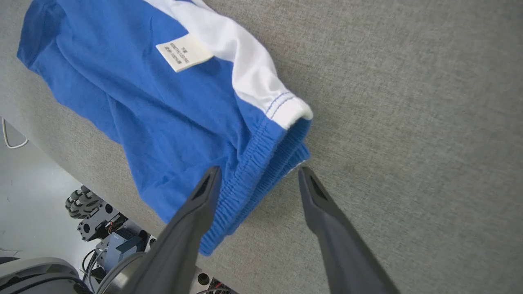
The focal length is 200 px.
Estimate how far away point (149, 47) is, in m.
0.15
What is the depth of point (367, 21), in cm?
13.1
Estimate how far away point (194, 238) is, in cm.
7.1
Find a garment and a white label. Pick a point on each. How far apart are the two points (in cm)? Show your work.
Garment: pixel (204, 116), depth ≈ 13.8 cm
White label: pixel (184, 51), depth ≈ 12.7 cm
Gap in the image plane ≈ 4.2 cm
Depth gap = 13.8 - 12.7 = 1.1 cm
Distance = sqrt(gap in the image plane^2 + depth gap^2) = sqrt(4.2^2 + 1.1^2) = 4.3 cm
